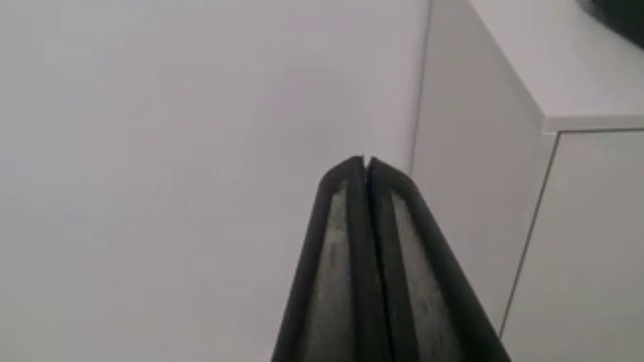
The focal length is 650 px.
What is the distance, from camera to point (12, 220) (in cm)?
75.0

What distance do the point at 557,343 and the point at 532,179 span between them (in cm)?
17.0

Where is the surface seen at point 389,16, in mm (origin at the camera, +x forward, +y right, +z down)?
(657, 66, -165)

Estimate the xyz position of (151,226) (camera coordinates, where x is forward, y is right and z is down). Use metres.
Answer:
(0.780, -0.210, 0.056)

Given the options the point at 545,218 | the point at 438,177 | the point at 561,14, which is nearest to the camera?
the point at 545,218

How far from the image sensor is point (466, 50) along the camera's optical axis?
1.748 ft

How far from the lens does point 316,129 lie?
723mm

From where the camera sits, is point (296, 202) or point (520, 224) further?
point (296, 202)

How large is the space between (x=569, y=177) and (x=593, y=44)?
0.375 ft

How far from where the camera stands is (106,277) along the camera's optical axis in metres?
0.82

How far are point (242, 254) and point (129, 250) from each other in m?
0.14

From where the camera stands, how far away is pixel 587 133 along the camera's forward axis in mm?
383

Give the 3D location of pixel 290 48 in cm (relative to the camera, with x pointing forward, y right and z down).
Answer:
(66.5, -3.4, -13.5)

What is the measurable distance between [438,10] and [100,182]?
1.369 feet

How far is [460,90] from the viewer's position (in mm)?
549

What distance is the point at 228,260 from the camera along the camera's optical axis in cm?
82.4

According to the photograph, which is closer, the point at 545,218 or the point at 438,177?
the point at 545,218

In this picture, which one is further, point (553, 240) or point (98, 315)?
point (98, 315)

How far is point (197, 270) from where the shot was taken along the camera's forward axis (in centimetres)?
83.0

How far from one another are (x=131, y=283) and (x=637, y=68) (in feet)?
2.12

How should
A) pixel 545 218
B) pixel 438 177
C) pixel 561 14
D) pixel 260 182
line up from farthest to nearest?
pixel 260 182, pixel 438 177, pixel 561 14, pixel 545 218

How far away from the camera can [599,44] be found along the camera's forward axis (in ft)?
1.49

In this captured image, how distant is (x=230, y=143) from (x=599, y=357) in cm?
42.9
